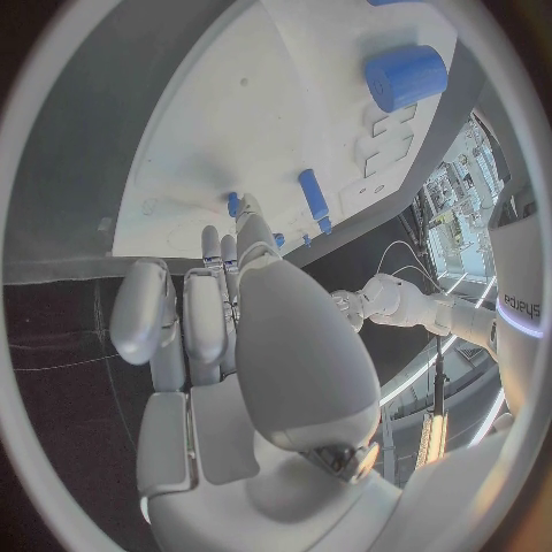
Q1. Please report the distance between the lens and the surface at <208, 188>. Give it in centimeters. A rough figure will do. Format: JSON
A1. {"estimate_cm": 13}

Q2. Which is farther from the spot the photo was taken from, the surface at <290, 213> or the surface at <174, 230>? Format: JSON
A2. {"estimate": "surface at <290, 213>"}

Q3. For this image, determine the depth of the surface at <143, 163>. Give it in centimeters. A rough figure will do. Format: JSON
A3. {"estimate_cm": 8}

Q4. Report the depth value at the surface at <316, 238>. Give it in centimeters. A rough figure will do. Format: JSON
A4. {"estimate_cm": 43}

